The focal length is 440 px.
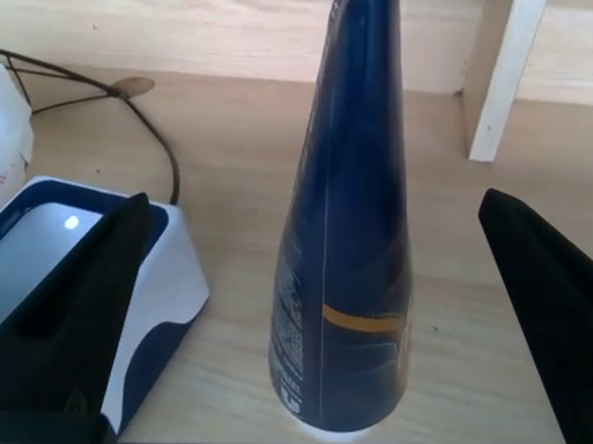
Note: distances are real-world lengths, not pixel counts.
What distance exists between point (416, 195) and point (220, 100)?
213mm

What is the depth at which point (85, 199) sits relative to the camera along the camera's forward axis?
212 mm

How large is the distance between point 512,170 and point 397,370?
0.231m

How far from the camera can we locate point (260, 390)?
207mm

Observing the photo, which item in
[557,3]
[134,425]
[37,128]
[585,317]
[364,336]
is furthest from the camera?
[37,128]

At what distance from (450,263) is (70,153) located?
31.3 centimetres

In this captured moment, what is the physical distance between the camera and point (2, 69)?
13.27 inches

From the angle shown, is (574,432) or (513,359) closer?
(574,432)

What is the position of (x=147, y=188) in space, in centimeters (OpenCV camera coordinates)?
(-11.1, -2.5, 32.7)

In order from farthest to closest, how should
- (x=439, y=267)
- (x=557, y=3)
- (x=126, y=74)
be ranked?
(x=126, y=74) → (x=557, y=3) → (x=439, y=267)

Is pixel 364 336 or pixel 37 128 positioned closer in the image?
pixel 364 336

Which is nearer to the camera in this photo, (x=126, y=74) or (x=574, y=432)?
(x=574, y=432)

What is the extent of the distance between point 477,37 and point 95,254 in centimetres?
35.7

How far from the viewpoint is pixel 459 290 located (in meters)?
0.242

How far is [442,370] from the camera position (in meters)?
0.211

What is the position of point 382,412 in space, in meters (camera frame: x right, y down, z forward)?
(0.030, 0.067, 0.156)

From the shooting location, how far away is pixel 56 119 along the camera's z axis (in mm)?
414

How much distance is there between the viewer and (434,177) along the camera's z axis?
31.4cm

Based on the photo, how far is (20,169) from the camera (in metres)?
0.311

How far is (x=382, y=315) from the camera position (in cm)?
10.4

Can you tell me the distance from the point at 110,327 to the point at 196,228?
20.5 cm

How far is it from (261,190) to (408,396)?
17.0cm

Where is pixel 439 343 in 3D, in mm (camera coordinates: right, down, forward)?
(70, 60, 220)
